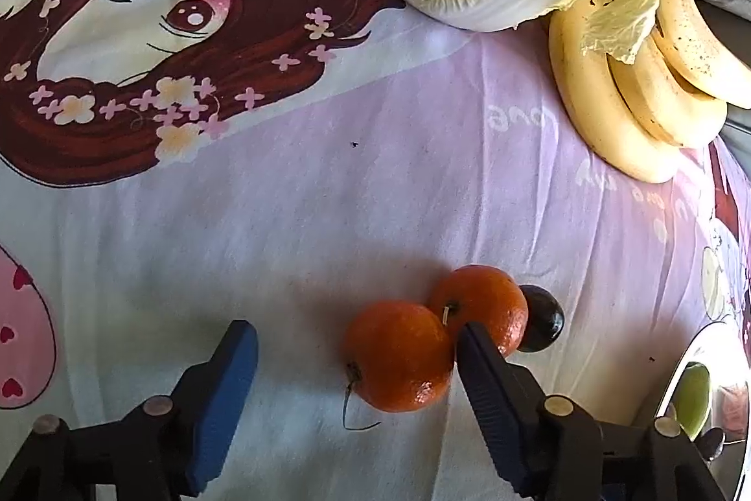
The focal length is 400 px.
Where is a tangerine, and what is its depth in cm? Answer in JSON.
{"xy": [396, 350], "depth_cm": 11.0}
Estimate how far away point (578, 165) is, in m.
0.197
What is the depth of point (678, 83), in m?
0.170
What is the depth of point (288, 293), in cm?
13.1
